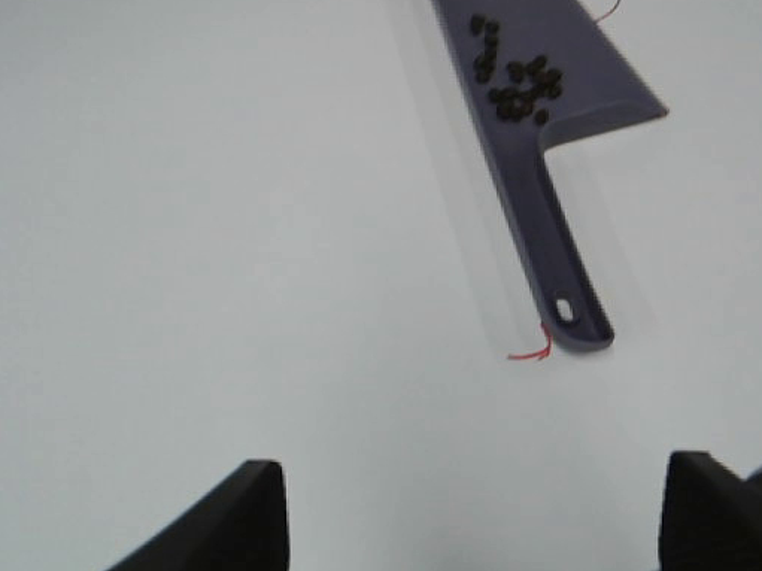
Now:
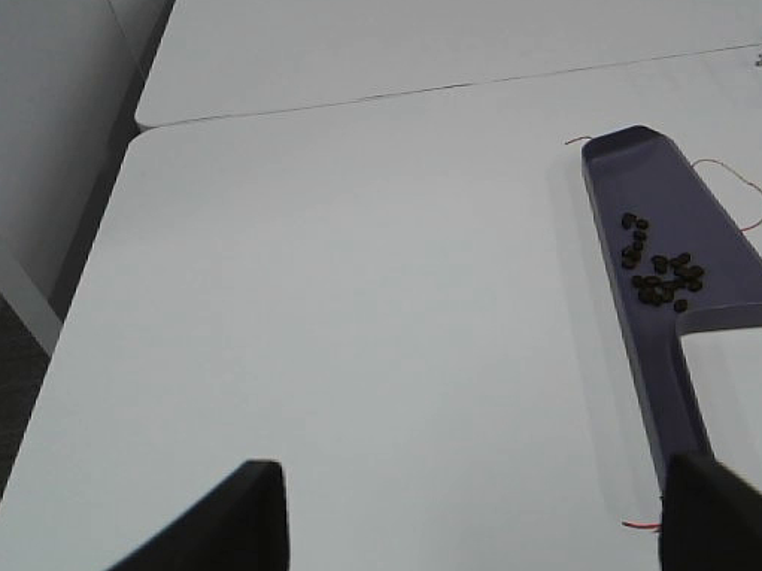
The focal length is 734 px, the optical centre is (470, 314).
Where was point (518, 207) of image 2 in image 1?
[352, 24]
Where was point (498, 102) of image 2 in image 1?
out of view
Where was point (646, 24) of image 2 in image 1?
out of view
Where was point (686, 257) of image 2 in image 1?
[542, 60]
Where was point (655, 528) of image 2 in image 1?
[539, 355]
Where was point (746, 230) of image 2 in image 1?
[601, 19]
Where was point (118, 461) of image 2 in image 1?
out of view
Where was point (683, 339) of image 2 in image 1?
[547, 154]
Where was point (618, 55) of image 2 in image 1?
out of view
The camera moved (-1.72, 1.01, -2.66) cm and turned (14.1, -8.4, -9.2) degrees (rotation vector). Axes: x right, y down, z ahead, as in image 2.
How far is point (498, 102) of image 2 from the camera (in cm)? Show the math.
Same point in image 1: out of view, so can't triangulate
Estimated depth ≈ 63.7 cm
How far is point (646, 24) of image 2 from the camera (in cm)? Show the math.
Same point in image 1: out of view, so can't triangulate
Estimated depth ≈ 69.7 cm
